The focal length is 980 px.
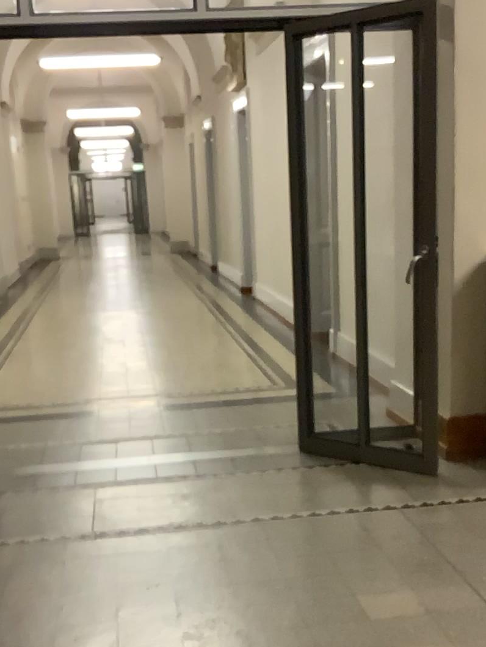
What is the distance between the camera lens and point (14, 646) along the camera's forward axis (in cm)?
296

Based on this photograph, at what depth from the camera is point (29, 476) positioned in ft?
15.5

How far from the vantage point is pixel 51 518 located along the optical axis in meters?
4.15

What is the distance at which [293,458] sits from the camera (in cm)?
487

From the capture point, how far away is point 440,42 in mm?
4502

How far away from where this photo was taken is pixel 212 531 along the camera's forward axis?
3.90 metres

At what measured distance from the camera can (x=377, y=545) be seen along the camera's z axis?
3662 millimetres

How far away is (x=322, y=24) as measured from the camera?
4642mm

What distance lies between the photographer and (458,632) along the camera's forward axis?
289cm

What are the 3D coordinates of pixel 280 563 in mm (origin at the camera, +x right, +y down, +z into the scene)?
(138, 880, 3532)
